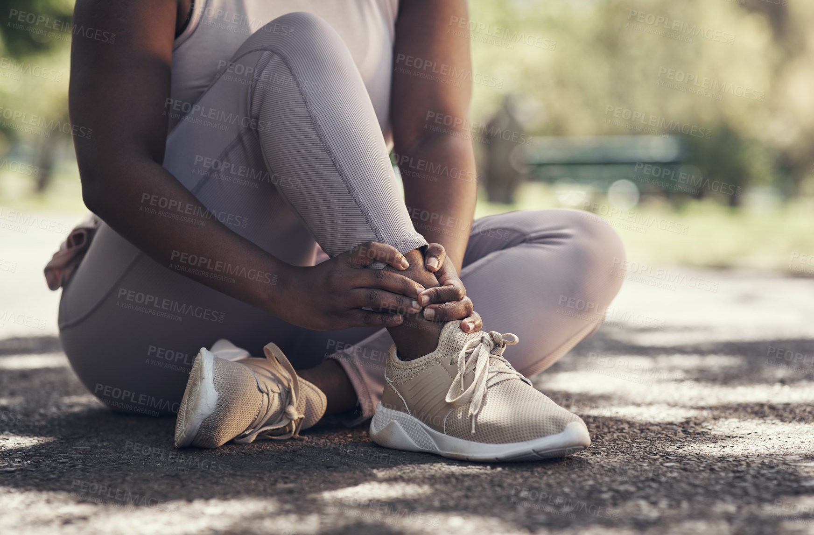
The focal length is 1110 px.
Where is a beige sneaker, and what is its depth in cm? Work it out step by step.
Pixel: (471, 404)
Edges: (385, 385), (587, 429)
Apparent size = √((587 - 385)² + (429 - 385)²) = 207 px
Actual size ≈ 24.2 cm
Distance = focal length × actual size / apparent size = 1110 × 24.2 / 207 = 129.8 cm
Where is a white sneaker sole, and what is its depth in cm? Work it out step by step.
Pixel: (470, 450)
Edges: (370, 432), (588, 445)
Apparent size = √((588 - 370)² + (445 - 432)²) = 218 px
Actual size ≈ 25.5 cm
Distance = focal length × actual size / apparent size = 1110 × 25.5 / 218 = 129.8 cm
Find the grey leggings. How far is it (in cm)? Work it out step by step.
Pixel: (299, 208)
Edges: (92, 245), (609, 229)
Apparent size = √((609 - 92)² + (245 - 229)²) = 517 px
Actual size ≈ 67.9 cm
Distance = focal length × actual size / apparent size = 1110 × 67.9 / 517 = 145.8 cm
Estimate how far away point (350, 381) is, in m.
1.485
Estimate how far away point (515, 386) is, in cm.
130.2
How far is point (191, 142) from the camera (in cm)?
142.9
